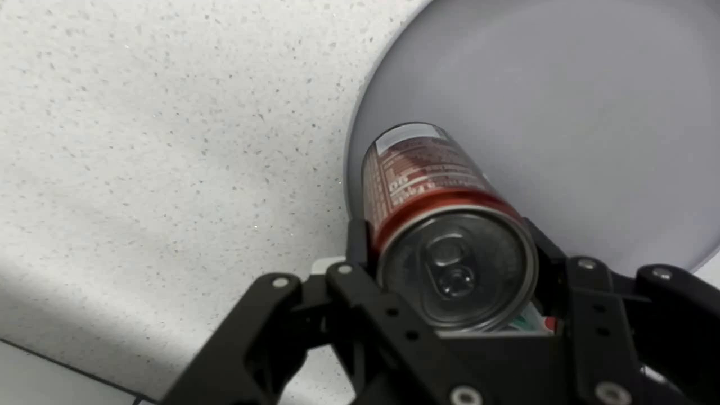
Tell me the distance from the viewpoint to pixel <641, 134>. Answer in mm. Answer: 253 mm
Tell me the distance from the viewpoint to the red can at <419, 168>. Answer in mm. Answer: 160 mm
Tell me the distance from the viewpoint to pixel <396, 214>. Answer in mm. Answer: 143 mm
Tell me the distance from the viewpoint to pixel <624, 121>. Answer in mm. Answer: 249 mm
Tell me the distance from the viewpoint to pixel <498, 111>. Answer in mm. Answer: 246 mm
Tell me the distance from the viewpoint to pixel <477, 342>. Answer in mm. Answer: 93 mm
